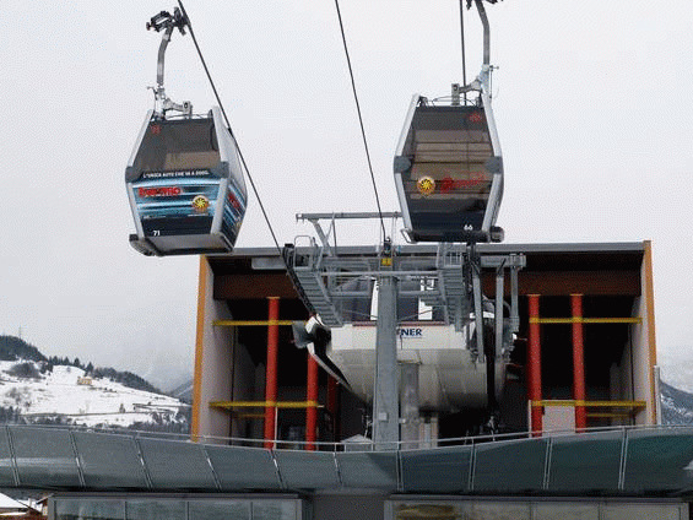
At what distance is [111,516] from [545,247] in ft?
61.1

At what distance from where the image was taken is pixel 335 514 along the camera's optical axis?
24.3 metres

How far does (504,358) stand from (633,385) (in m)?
11.7

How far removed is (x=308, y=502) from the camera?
24.4 m

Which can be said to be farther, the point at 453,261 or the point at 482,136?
the point at 453,261

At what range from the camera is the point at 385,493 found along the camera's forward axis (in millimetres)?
23573

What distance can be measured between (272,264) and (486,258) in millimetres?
14260

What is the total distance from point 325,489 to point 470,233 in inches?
303

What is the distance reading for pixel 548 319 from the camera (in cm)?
3890

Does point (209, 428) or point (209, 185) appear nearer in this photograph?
point (209, 185)

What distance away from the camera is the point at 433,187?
1875 cm

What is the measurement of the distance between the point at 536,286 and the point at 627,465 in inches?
728

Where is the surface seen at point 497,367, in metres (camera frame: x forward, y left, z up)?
(36.60, -4.95, -3.52)

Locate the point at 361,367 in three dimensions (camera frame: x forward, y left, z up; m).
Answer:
(36.92, -0.49, -3.55)

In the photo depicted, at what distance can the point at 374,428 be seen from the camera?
22.5 meters

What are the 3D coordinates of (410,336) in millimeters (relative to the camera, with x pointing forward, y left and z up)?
(34682, -1981, -2381)

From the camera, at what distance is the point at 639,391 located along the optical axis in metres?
39.9

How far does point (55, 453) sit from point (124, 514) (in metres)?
2.22

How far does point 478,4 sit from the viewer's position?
63.2 feet

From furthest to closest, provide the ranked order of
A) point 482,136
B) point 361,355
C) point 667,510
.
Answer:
point 361,355 → point 667,510 → point 482,136

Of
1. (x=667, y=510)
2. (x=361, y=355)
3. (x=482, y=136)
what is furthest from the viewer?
(x=361, y=355)

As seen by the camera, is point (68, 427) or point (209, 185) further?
point (68, 427)

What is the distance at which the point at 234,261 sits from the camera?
40.5 meters
